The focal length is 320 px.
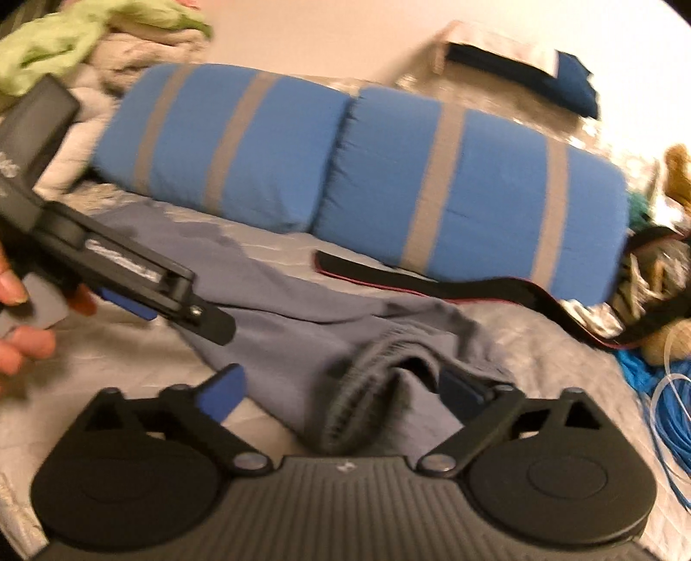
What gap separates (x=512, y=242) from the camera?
0.48m

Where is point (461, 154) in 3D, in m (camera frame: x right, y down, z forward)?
(0.201, -0.237, 0.484)

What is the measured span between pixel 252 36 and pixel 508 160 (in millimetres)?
926

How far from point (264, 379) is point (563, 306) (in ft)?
1.56

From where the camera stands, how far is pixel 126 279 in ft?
0.39

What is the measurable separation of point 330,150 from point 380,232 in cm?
19.1

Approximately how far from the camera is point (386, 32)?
70.0 centimetres

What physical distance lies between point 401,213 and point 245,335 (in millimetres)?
352

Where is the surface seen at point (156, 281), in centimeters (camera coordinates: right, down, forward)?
(-8.8, -0.6, 13.3)

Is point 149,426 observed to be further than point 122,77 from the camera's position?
No

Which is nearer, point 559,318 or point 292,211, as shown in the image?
point 559,318

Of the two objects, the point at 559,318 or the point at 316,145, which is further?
the point at 316,145

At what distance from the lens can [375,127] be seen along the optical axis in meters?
0.52

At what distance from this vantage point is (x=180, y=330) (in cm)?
27.1

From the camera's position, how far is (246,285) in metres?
0.33

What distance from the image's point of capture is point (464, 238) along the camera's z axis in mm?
496

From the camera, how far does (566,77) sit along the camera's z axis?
1.390 ft
